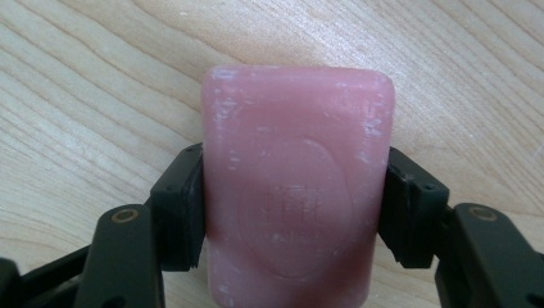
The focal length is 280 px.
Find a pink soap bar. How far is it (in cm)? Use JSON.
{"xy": [297, 119], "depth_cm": 6.8}
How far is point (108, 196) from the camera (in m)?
0.105
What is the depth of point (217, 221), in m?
0.078
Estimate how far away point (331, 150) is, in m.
0.070
